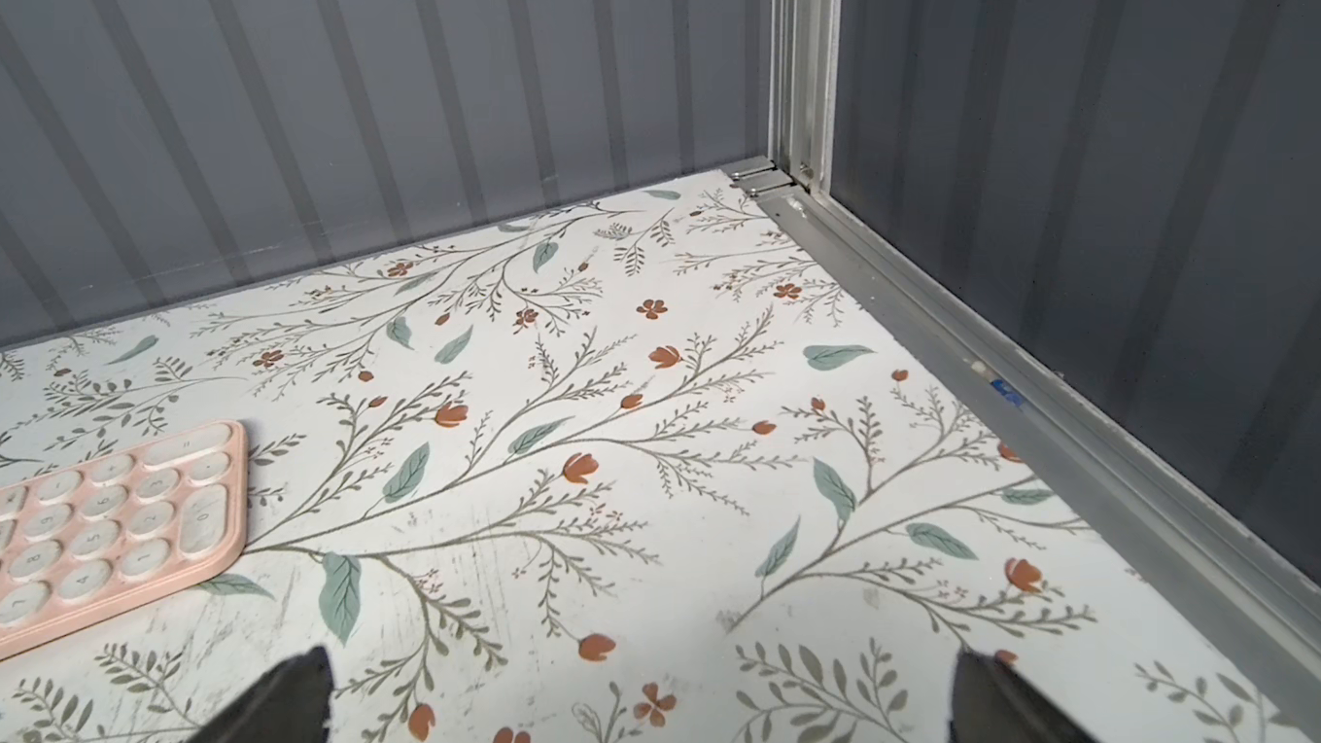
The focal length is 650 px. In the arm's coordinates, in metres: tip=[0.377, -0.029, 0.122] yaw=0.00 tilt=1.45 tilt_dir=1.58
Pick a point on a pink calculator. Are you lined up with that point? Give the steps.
Pink calculator: pixel (26, 568)
Where the gripper would land if lowered vertically: below the image
Error right in the image ≈ -0.246 m
Error up in the image ≈ 0.106 m
Image right, in the arm's axes = (cos(yaw), sin(yaw)) = (cos(0.00), sin(0.00)) = (1.000, 0.000)
Image up, in the arm's axes = (-sin(yaw), cos(yaw)) = (0.000, 1.000)
Move = error right × image right + error up × image up = -0.246 × (1.000, 0.000) + 0.106 × (0.000, 1.000) = (-0.246, 0.106) m
Target = tip + move = (0.377, -0.029) + (-0.246, 0.106) = (0.131, 0.077) m
Distance to move = √((-0.246)² + 0.106²) = 0.268 m
Lined up (within 0.02 m)? 0.268 ≥ 0.02, so no
